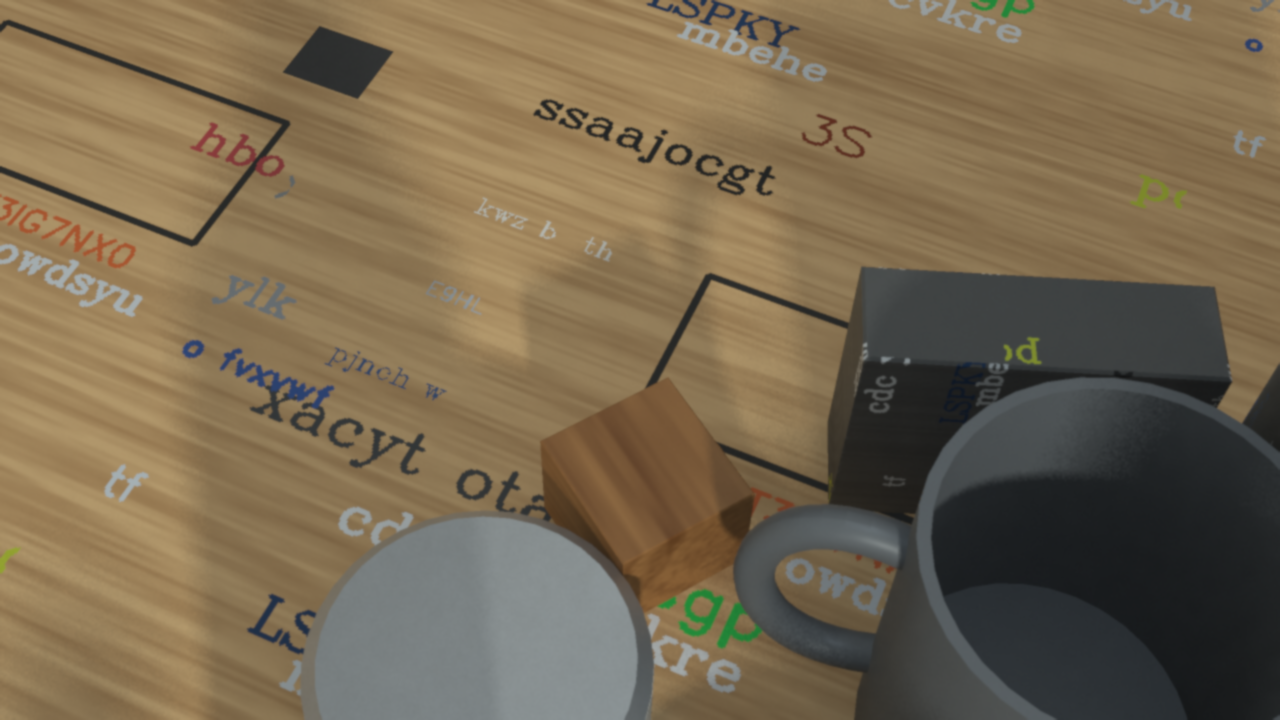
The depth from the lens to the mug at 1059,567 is 16 inches.
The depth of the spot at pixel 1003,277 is 16 inches.
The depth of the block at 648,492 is 16 inches.
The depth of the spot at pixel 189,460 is 18 inches.
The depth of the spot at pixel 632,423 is 16 inches.
